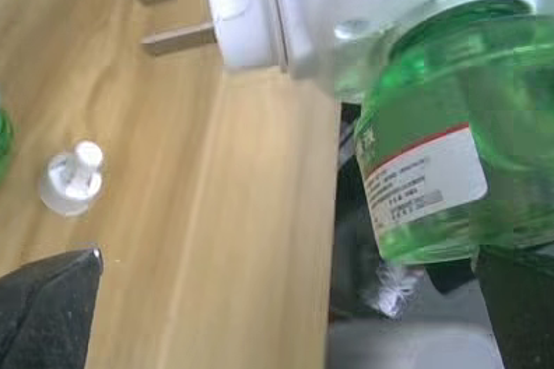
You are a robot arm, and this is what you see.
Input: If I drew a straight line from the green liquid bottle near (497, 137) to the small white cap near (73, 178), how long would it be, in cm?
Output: ~21.3 centimeters
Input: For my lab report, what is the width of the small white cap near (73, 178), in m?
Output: ~0.028 meters
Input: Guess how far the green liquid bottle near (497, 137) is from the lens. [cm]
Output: ~8.9 centimeters
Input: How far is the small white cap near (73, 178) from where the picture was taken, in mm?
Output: ~265 millimeters
